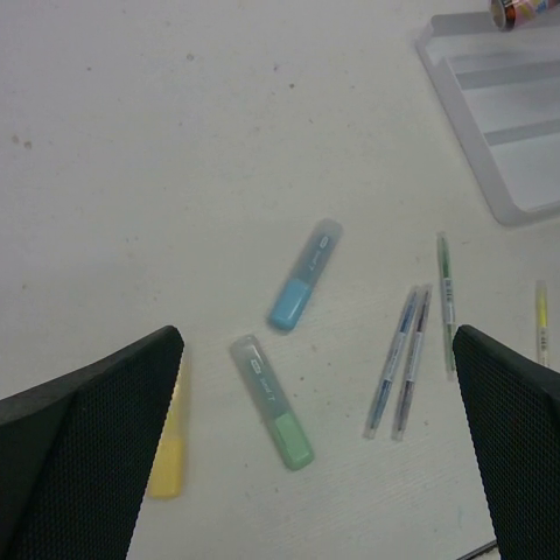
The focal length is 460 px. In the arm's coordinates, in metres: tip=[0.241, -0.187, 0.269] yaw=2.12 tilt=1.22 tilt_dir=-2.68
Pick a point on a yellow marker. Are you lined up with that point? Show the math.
Yellow marker: at (165, 481)
Where the gripper would land if it went straight down: (251, 419)
Gap right in the image: about -0.061 m
Gap up in the image: about -0.047 m
Image right, in the arm's axes = (cos(yaw), sin(yaw)) = (cos(2.12), sin(2.12)) = (-0.522, 0.853)
Image up, in the arm's axes = (-sin(yaw), cos(yaw)) = (-0.853, -0.522)
Move = gap right * image right + gap up * image up = -0.061 * (-0.522, 0.853) + (-0.047) * (-0.853, -0.522) = (0.072, -0.027) m
Target = tip + move = (0.241, -0.187) + (0.072, -0.027) = (0.313, -0.214) m
Length of the move = sqrt(0.072^2 + (-0.027)^2) = 0.077 m
Lined up (within 0.02 m)? 0.077 >= 0.02, so no
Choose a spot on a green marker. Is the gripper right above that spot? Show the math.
Green marker: at (285, 428)
Where the gripper would land if it went straight down: (251, 419)
Gap right in the image: about 0.027 m
Gap up in the image: about -0.008 m
Image right, in the arm's axes = (cos(yaw), sin(yaw)) = (cos(2.12), sin(2.12)) = (-0.522, 0.853)
Image up, in the arm's axes = (-sin(yaw), cos(yaw)) = (-0.853, -0.522)
Move = gap right * image right + gap up * image up = 0.027 * (-0.522, 0.853) + (-0.008) * (-0.853, -0.522) = (-0.007, 0.027) m
Target = tip + move = (0.241, -0.187) + (-0.007, 0.027) = (0.234, -0.160) m
Length of the move = sqrt((-0.007)^2 + 0.027^2) = 0.028 m
Lined up (within 0.02 m)? 0.028 >= 0.02, so no
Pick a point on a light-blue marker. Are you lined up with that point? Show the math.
Light-blue marker: at (308, 268)
Where the gripper would land if it went straight down: (251, 419)
Gap right in the image: about 0.041 m
Gap up in the image: about 0.132 m
Image right, in the arm's axes = (cos(yaw), sin(yaw)) = (cos(2.12), sin(2.12)) = (-0.522, 0.853)
Image up, in the arm's axes = (-sin(yaw), cos(yaw)) = (-0.853, -0.522)
Move = gap right * image right + gap up * image up = 0.041 * (-0.522, 0.853) + 0.132 * (-0.853, -0.522) = (-0.134, -0.034) m
Target = tip + move = (0.241, -0.187) + (-0.134, -0.034) = (0.107, -0.221) m
Length of the move = sqrt((-0.134)^2 + (-0.034)^2) = 0.138 m
Lined up (within 0.02 m)? 0.138 >= 0.02, so no
